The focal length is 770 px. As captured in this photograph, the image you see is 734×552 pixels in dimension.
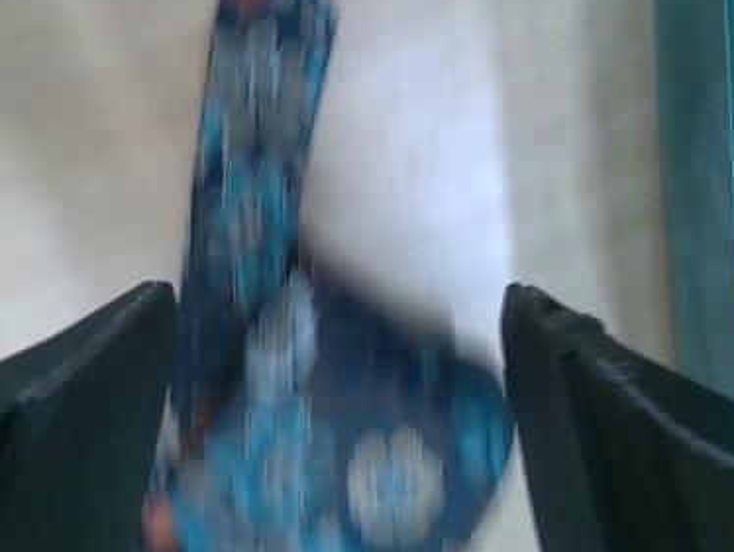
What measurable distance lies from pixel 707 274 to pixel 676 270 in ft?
0.079

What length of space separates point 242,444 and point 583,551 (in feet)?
0.383

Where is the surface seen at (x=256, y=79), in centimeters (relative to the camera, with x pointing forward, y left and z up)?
(20.3, 3.0, 5.3)

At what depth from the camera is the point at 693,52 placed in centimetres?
21.8

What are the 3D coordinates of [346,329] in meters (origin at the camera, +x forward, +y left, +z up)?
(0.203, 0.006, -0.014)

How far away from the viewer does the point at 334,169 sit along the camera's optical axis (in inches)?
9.03

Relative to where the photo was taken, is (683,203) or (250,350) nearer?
(250,350)

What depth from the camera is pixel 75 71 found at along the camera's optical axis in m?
0.205

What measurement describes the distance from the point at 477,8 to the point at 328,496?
0.471 ft

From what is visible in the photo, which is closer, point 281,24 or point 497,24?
point 281,24

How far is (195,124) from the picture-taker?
216 millimetres

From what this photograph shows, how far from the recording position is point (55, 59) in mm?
203

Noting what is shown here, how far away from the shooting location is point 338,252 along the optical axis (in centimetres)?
23.8

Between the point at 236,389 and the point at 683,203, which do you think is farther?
the point at 683,203

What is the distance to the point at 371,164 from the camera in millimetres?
231

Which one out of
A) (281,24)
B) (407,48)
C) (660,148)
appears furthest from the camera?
(660,148)

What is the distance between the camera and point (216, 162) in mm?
209

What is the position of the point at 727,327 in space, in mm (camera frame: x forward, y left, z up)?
(224, -103, -14)

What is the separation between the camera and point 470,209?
0.795 feet

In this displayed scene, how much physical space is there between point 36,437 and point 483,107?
181 mm

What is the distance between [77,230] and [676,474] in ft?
0.610

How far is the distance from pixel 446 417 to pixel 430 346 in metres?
0.021

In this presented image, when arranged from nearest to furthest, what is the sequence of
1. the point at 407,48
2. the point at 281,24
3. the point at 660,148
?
the point at 281,24
the point at 407,48
the point at 660,148
